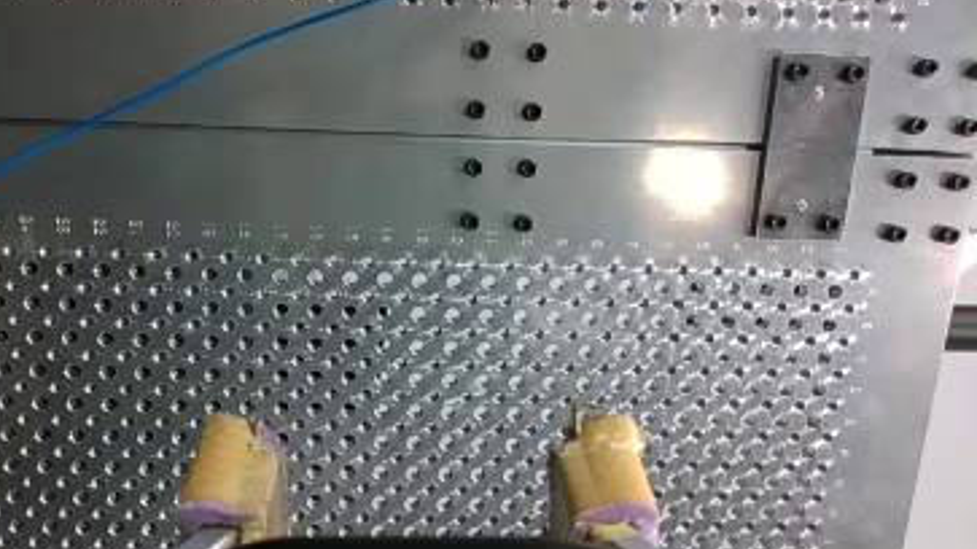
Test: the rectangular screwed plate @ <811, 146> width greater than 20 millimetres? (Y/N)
Y
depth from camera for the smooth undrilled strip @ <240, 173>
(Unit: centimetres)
43.6 centimetres
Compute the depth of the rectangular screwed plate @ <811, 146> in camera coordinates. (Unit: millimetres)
441 millimetres
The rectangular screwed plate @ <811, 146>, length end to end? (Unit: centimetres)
9.6 centimetres
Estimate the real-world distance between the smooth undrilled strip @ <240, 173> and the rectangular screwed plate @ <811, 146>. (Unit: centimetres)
30.9 centimetres
